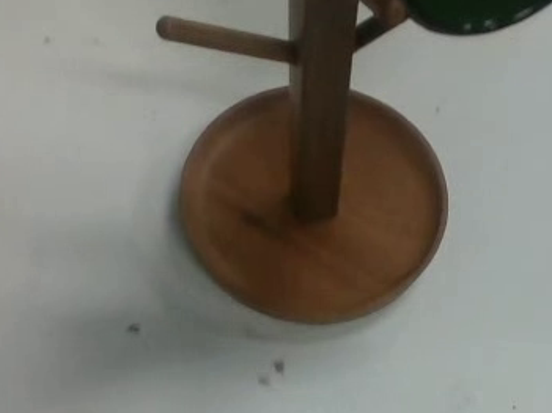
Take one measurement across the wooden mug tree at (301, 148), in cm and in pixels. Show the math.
Actual size: about 13.5 cm
Edges: (183, 174), (411, 125)
Size in the image = sqrt((411 - 183)^2 + (174 - 125)^2) = 233 px
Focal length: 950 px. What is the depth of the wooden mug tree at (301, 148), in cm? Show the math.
Depth = focal length * actual size / size in the image = 950 * 13.5 / 233 = 55.0 cm
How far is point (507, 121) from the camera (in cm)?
57.4
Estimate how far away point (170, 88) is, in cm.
57.2
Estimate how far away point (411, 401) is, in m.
0.505
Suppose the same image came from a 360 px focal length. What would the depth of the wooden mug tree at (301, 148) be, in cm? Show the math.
Depth = focal length * actual size / size in the image = 360 * 13.5 / 233 = 20.9 cm
